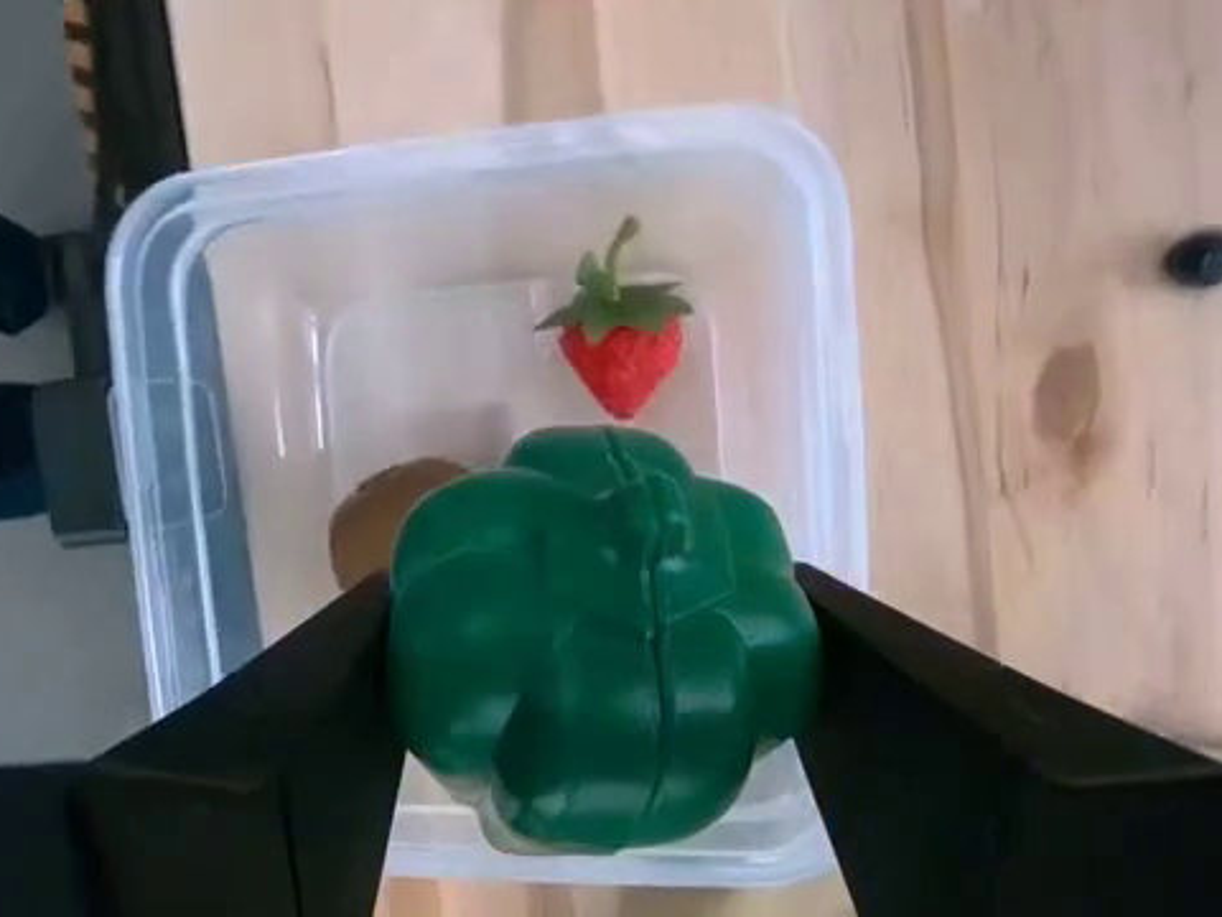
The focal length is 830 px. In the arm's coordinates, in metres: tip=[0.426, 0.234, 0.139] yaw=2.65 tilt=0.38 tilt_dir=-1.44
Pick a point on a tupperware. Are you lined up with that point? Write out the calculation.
Tupperware: at (464, 179)
Where the gripper would land: (608, 599)
Error right in the picture: about -0.043 m
Error up in the picture: about 0.076 m
Picture right, in the arm's axes = (cos(yaw), sin(yaw)) = (cos(2.65), sin(2.65)) = (-0.882, 0.472)
Picture up, in the arm's axes = (-sin(yaw), cos(yaw)) = (-0.472, -0.882)
Move = error right * picture right + error up * picture up = -0.043 * (-0.882, 0.472) + 0.076 * (-0.472, -0.882) = (0.002, -0.087) m
New position = tip + move = (0.426, 0.234) + (0.002, -0.087) = (0.428, 0.147) m
Length of the move = sqrt(0.002^2 + (-0.087)^2) = 0.087 m
Lined up (within 0.02 m)? 0.087 >= 0.02, so no
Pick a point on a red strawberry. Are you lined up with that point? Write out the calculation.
Red strawberry: at (619, 345)
Where the gripper would land: (608, 599)
Error right in the picture: about -0.012 m
Error up in the picture: about 0.041 m
Picture right, in the arm's axes = (cos(yaw), sin(yaw)) = (cos(2.65), sin(2.65)) = (-0.882, 0.472)
Picture up, in the arm's axes = (-sin(yaw), cos(yaw)) = (-0.472, -0.882)
Move = error right * picture right + error up * picture up = -0.012 * (-0.882, 0.472) + 0.041 * (-0.472, -0.882) = (-0.009, -0.042) m
New position = tip + move = (0.426, 0.234) + (-0.009, -0.042) = (0.417, 0.192) m
Length of the move = sqrt((-0.009)^2 + (-0.042)^2) = 0.043 m
Lined up (within 0.02 m)? 0.043 >= 0.02, so no
